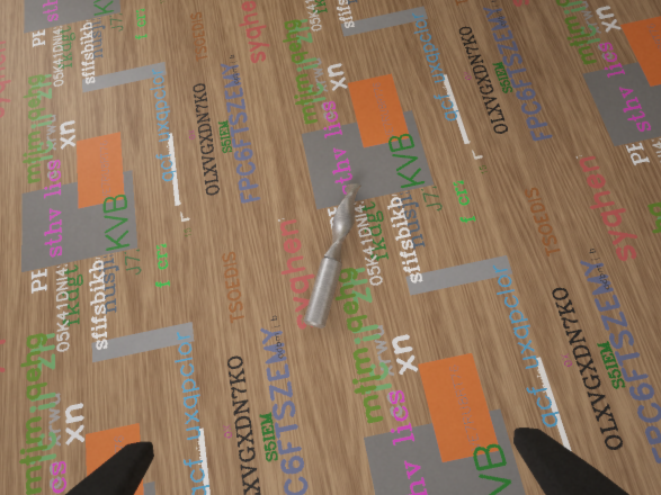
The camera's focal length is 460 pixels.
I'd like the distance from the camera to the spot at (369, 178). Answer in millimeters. Depth: 284 millimeters.
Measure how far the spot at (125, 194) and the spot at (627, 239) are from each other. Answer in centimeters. About 30.3 centimeters apart.
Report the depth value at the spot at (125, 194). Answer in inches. Roughly 11.5 inches from the viewpoint.
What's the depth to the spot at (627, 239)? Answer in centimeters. Maybe 26.1 centimeters.
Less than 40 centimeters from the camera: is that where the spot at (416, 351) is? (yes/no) Yes.
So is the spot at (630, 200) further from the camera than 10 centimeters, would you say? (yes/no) Yes.
